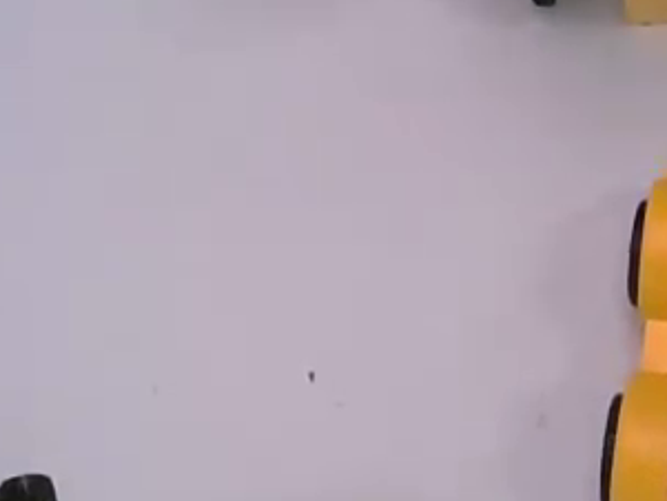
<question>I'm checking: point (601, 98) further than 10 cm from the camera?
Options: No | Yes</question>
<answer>Yes</answer>
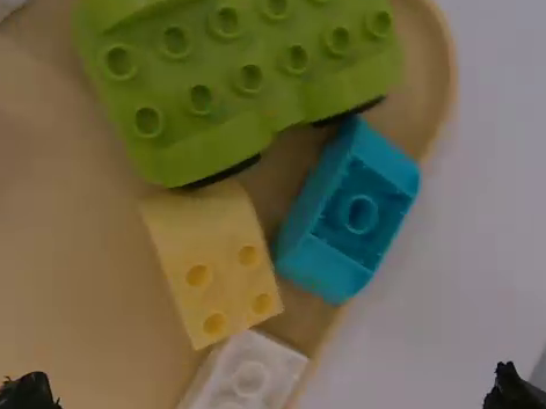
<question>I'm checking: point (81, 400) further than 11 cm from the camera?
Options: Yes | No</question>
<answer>Yes</answer>
